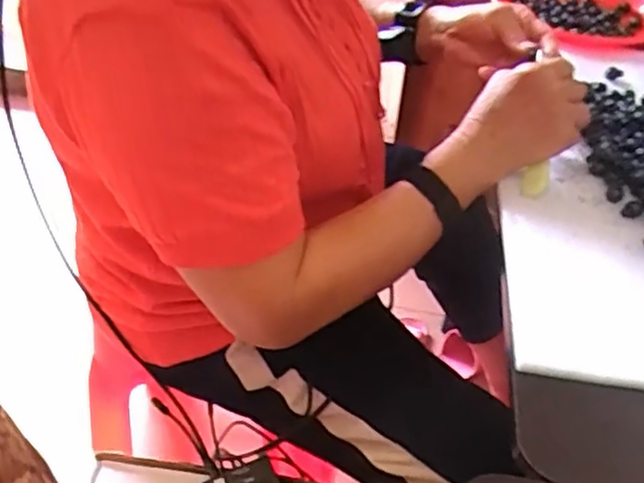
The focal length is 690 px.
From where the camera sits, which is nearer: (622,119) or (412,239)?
(412,239)

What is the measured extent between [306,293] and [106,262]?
0.783ft

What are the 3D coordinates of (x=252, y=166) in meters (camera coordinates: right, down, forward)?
(-0.052, -0.056, 0.517)

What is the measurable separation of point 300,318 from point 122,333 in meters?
0.240

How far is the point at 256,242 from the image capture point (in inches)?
21.03

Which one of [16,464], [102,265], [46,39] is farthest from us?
[102,265]

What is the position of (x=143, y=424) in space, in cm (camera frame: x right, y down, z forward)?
(-23.8, 24.4, 91.7)

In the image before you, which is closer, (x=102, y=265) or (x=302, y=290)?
(x=302, y=290)

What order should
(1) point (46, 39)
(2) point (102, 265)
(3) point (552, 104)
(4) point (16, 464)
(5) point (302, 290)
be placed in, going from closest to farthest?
1. (4) point (16, 464)
2. (1) point (46, 39)
3. (5) point (302, 290)
4. (3) point (552, 104)
5. (2) point (102, 265)

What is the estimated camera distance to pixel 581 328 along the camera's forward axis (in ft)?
1.660

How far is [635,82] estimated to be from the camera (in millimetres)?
789

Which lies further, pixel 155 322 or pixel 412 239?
pixel 155 322

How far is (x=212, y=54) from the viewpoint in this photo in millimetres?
473

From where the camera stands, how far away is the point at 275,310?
57.1 cm

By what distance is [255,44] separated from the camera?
0.486 metres

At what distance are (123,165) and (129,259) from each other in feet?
0.522

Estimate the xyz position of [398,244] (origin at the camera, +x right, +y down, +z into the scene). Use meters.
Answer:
(0.062, 0.003, 0.569)

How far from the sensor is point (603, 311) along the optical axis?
0.514 metres

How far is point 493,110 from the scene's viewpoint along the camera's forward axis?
2.052 feet

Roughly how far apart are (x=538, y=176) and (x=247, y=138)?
285 mm

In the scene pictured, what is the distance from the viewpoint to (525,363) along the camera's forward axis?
0.485m

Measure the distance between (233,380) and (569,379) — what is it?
0.346m

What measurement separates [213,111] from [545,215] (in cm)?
30.6
